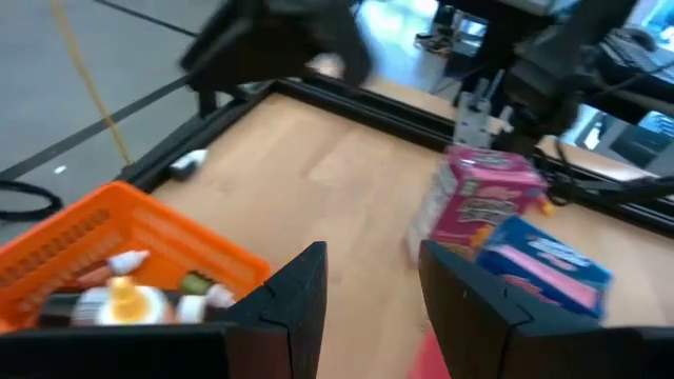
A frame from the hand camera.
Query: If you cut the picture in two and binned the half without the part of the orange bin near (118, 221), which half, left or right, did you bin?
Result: right
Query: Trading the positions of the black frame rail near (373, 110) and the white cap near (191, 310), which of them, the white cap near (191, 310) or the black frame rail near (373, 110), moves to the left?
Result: the black frame rail
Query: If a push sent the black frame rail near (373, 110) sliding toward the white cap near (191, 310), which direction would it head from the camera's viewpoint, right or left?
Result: left
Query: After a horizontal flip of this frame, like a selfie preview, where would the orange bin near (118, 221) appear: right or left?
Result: right
